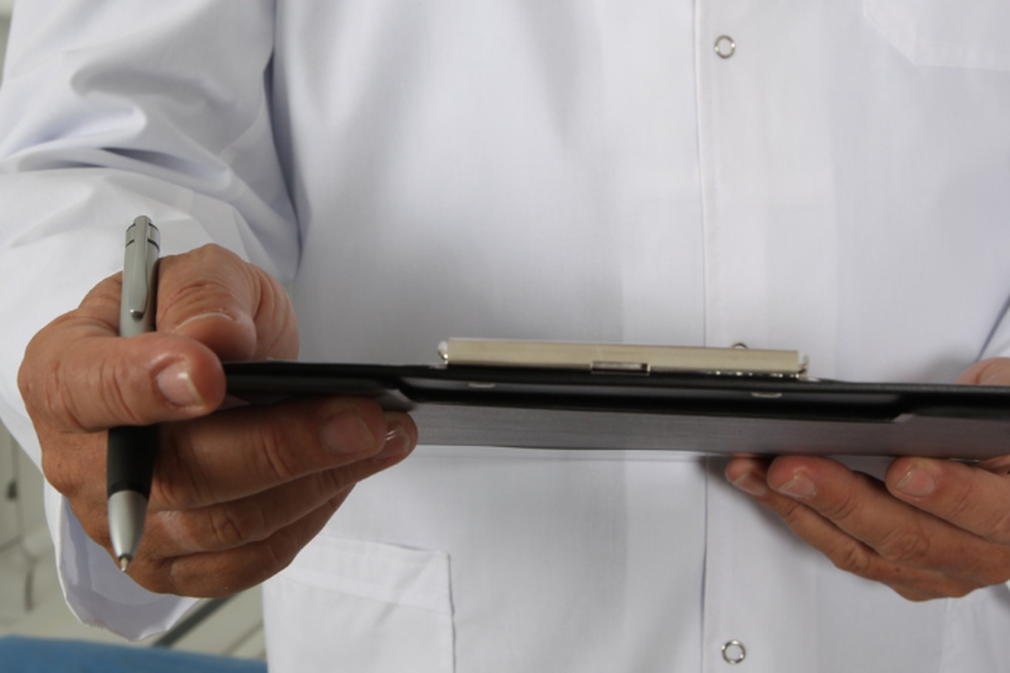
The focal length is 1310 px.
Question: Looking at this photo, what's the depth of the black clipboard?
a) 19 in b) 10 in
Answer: a)

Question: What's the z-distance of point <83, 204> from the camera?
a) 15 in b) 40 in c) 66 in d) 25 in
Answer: d)

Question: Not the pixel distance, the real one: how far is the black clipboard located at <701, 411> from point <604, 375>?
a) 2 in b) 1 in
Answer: a)

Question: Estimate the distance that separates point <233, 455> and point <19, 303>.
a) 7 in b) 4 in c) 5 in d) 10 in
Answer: a)

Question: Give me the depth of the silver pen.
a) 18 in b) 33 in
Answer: a)

